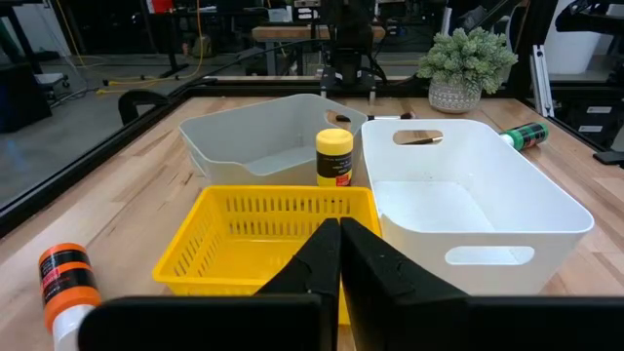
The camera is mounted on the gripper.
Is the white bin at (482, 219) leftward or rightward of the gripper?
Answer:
right
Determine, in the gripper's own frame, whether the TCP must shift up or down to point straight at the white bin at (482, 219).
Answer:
down
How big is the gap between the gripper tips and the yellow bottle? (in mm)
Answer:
181
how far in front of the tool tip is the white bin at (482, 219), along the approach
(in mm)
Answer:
199
